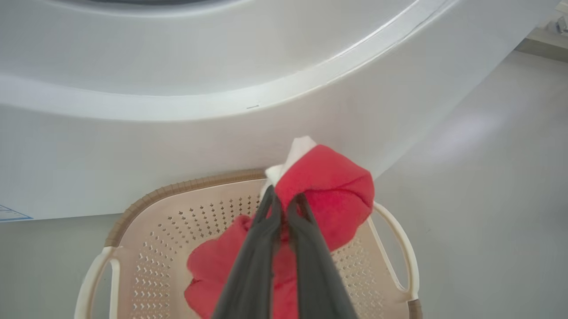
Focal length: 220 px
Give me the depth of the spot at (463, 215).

450 millimetres.

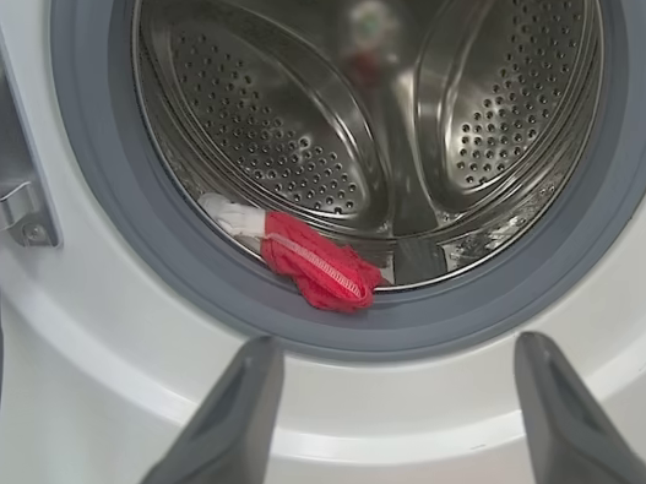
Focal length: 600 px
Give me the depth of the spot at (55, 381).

395 millimetres.

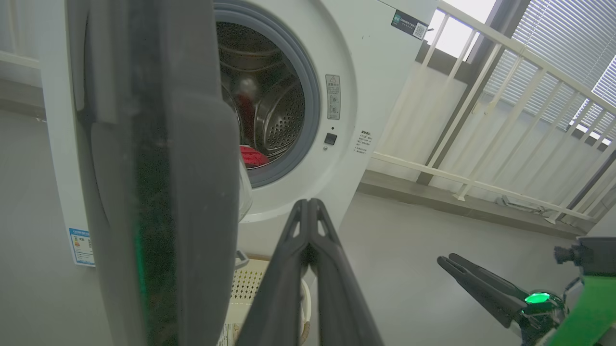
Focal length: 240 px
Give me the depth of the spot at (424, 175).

1677 millimetres.

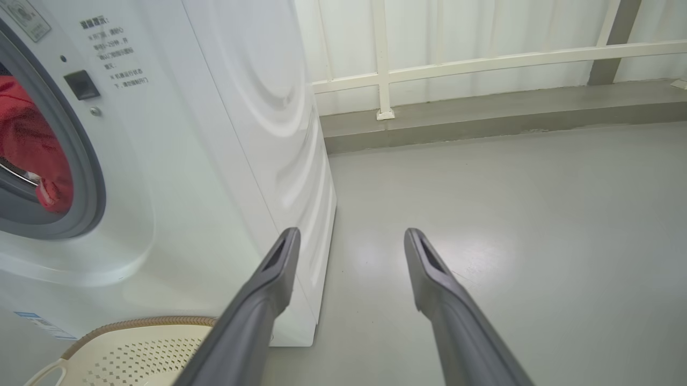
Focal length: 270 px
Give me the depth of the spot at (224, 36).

241 millimetres.

